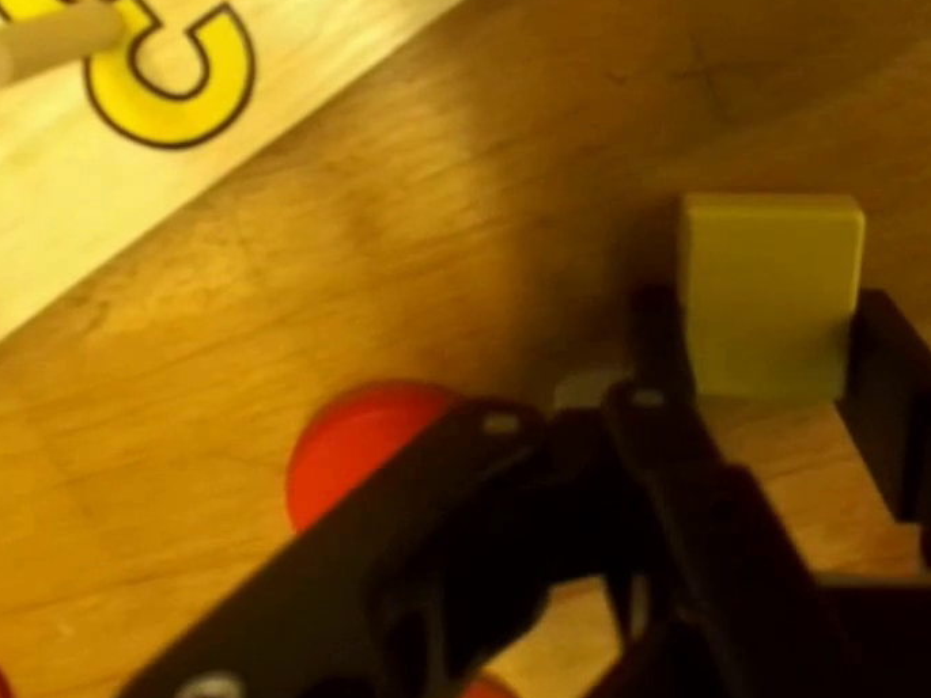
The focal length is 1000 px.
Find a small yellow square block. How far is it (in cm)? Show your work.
Location: (769, 284)
Edges: (767, 397), (772, 195)
Apparent size = sqrt((772 - 767)^2 + (397 - 195)^2) = 202 px
Physical size ≈ 3.2 cm
Distance from the camera = focal length * physical size / apparent size = 1000 * 3.2 / 202 = 15.8 cm
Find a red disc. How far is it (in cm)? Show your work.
Location: (377, 417)
Edges: (287, 492), (415, 383)
Apparent size = sqrt((415 - 287)^2 + (492 - 383)^2) = 168 px
Physical size ≈ 2.9 cm
Distance from the camera = focal length * physical size / apparent size = 1000 * 2.9 / 168 = 17.3 cm
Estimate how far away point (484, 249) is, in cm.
16.5
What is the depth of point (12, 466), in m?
0.17
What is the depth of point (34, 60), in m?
0.12
